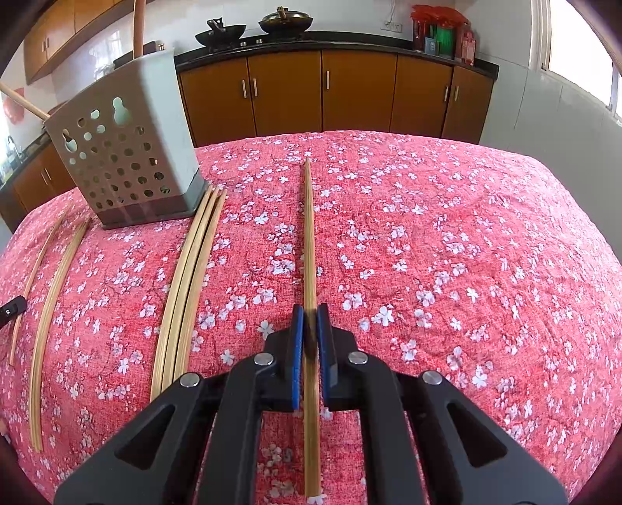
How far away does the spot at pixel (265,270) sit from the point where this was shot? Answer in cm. ~14.6 cm.
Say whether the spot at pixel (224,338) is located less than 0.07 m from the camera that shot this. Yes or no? No.
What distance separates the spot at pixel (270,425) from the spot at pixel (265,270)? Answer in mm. ~90 mm.
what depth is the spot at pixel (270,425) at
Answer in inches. ~3.5 in.
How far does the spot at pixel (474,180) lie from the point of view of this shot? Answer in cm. ~22.1 cm.
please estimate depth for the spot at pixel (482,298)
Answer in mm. ~125 mm.
